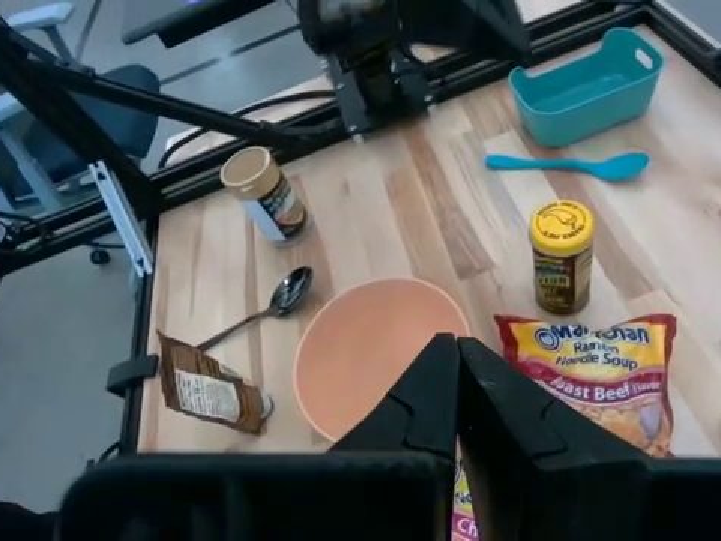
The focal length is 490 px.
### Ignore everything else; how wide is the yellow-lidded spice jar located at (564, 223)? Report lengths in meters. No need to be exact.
0.05 meters

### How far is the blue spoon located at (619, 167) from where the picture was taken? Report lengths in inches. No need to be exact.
21 inches

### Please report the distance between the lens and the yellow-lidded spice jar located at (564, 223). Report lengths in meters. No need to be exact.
0.37 meters

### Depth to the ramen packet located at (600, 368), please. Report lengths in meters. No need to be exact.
0.35 meters

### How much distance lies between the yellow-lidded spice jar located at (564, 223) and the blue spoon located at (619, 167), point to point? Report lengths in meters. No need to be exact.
0.20 meters

